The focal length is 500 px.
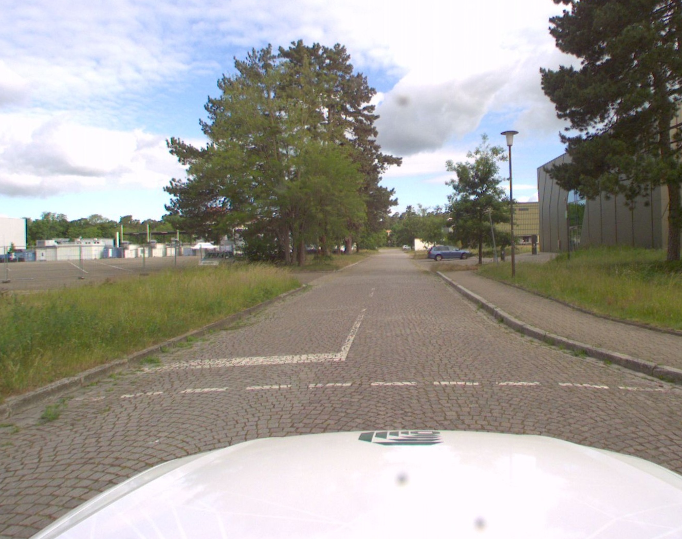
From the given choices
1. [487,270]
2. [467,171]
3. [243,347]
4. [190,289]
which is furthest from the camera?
[467,171]

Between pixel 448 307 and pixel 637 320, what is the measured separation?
4.86m

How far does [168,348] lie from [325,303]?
5.95m

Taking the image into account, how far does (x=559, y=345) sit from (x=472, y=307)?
17.2 ft

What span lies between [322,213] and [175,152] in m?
17.7

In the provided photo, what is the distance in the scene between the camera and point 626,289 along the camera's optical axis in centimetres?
953

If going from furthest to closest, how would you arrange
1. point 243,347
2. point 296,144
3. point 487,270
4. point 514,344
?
point 296,144
point 487,270
point 243,347
point 514,344

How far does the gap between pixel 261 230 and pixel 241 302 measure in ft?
85.3

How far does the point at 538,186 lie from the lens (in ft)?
186

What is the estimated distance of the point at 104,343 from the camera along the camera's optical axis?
7.76m

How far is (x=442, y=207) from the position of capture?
29.3 m

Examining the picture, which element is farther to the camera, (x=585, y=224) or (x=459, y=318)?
(x=585, y=224)

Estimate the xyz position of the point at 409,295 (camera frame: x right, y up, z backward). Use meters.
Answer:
(2.17, -0.79, -15.27)

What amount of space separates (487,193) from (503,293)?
578 inches

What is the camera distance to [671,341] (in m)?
6.90

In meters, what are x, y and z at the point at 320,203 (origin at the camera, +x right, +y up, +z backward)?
(-1.12, 4.14, -31.59)

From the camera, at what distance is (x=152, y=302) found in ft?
41.4

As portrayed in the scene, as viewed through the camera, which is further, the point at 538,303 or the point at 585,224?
the point at 585,224

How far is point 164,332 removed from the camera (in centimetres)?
932

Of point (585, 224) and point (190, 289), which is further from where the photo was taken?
point (585, 224)

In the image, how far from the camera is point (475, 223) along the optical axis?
2732cm

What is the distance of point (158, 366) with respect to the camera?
753cm

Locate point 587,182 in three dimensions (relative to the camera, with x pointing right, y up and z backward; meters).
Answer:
(8.82, 3.08, -16.81)
